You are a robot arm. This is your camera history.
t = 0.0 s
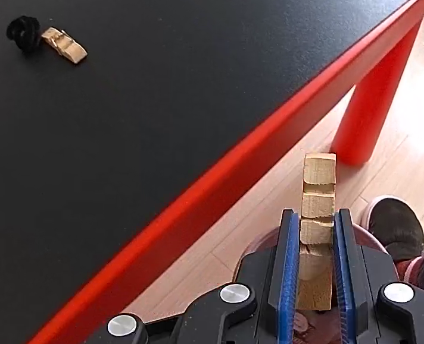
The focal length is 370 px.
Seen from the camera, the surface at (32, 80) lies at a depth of 24.8 centimeters.
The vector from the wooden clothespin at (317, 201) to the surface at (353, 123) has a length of 53.1 centimeters.
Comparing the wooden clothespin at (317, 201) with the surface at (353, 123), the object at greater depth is the surface at (353, 123).
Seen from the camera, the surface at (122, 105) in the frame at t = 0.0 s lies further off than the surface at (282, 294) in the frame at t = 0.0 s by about 14.7 centimeters.
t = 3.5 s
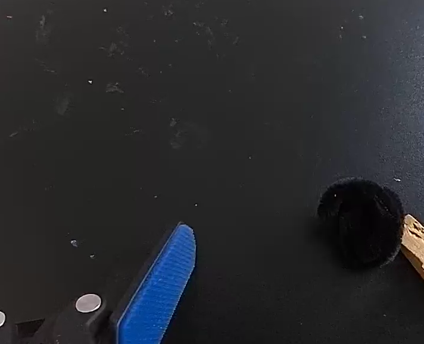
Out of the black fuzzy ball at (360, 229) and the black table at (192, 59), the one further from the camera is the black table.
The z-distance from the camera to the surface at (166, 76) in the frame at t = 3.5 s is 16.0 centimeters.
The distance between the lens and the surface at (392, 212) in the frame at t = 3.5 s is 10.7 centimeters.
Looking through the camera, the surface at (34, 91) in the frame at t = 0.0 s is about 24.2 centimeters away.
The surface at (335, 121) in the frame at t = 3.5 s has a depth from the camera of 14.5 centimeters.
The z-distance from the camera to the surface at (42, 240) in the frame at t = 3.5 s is 13.2 centimeters.
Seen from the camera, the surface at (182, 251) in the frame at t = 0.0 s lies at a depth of 22.0 centimeters.
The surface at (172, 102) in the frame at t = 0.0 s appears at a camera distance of 22.6 centimeters.
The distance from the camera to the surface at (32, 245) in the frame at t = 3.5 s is 13.1 centimeters.
